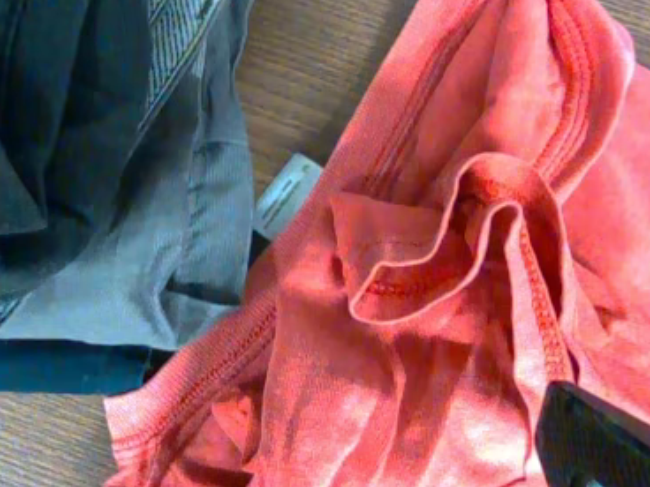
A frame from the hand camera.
Poking the fabric at (555, 228) so it moves away from the image's vertical centre line: right or left side? Left.
Would turning the camera right swing it toward or away from the dark garment at (89, 369)? Away from.
